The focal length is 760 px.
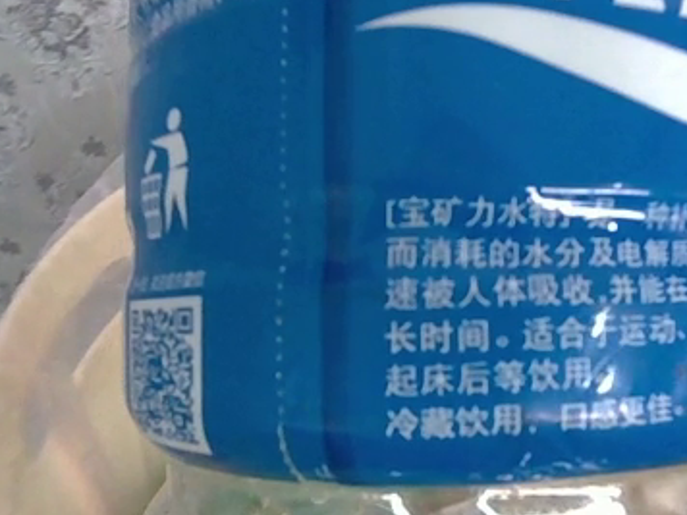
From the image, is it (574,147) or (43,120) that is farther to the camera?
(43,120)

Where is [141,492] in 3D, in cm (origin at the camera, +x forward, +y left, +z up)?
(36.8, 9.5, -11.2)

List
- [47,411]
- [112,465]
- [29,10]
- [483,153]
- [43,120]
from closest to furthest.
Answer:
1. [483,153]
2. [47,411]
3. [112,465]
4. [29,10]
5. [43,120]

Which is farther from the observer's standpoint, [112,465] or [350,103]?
[112,465]

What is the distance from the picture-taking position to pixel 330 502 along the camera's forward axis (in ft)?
0.175

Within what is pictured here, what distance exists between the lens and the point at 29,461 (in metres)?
0.257

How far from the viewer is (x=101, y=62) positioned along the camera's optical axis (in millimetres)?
404

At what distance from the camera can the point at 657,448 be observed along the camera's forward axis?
5.1cm

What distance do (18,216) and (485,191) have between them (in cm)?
45.3

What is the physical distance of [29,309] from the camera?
25.9 cm

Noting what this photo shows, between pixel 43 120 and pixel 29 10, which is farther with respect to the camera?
pixel 43 120

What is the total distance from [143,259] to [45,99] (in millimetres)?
374

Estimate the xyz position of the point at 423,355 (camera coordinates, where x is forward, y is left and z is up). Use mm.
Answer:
(50, -5, -7)

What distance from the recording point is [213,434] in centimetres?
5.8

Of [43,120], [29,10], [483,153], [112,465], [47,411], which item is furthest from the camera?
[43,120]

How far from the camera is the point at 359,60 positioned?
0.053 meters

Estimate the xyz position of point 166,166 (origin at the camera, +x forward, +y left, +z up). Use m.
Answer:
(0.066, 0.014, 0.007)

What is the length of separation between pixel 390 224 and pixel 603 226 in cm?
1.5

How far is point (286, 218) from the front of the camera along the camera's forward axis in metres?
0.055

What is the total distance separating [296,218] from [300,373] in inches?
0.43

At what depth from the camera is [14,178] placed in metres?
0.439

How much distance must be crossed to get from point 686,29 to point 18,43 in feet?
1.259
